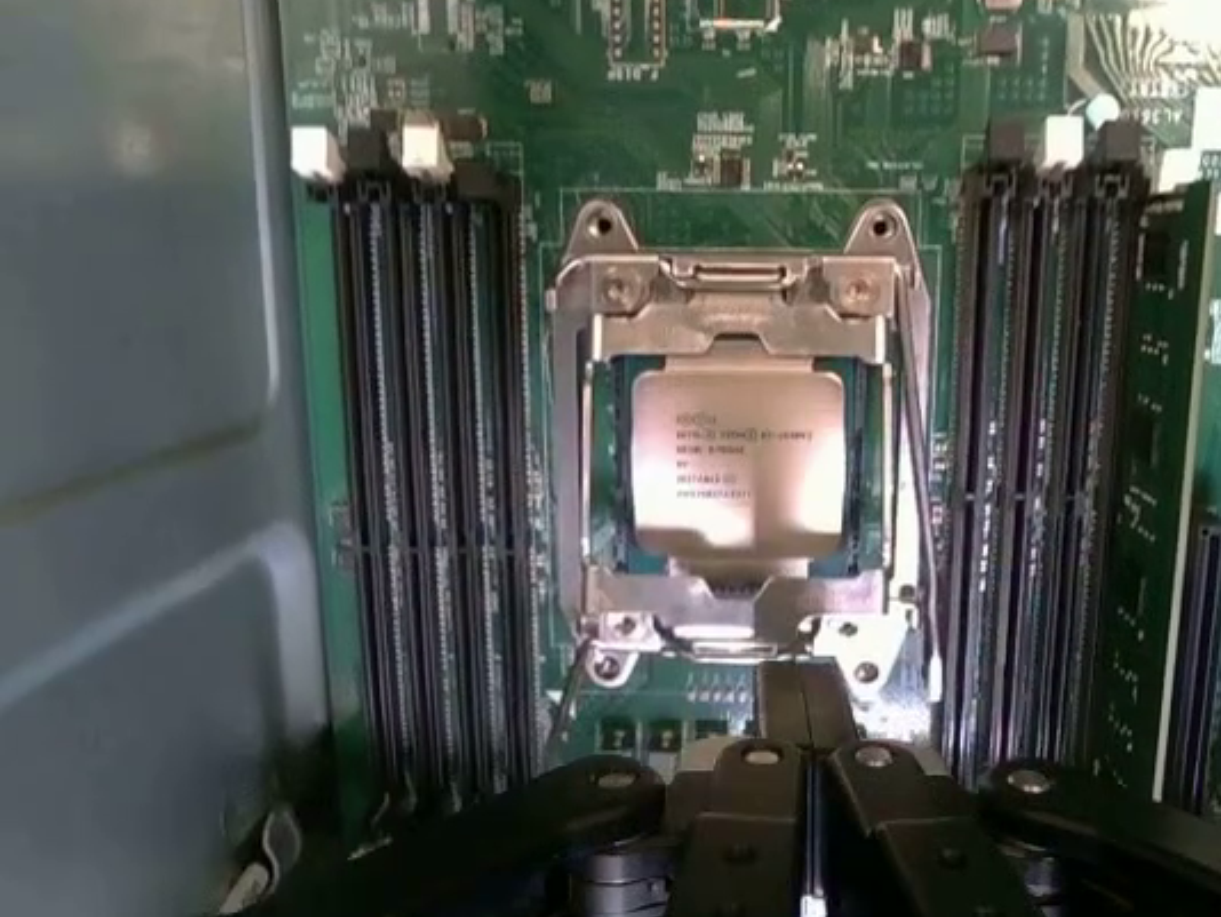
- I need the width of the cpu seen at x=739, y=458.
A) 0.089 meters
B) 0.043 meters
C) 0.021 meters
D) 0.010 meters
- B) 0.043 meters
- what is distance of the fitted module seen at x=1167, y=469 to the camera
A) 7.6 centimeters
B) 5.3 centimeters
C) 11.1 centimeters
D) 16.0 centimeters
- D) 16.0 centimeters
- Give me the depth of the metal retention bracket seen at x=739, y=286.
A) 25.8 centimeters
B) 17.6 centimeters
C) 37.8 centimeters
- B) 17.6 centimeters
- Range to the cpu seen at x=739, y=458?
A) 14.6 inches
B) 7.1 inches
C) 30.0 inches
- B) 7.1 inches
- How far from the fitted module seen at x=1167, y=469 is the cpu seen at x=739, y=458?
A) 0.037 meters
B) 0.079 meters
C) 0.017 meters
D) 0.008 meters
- B) 0.079 meters
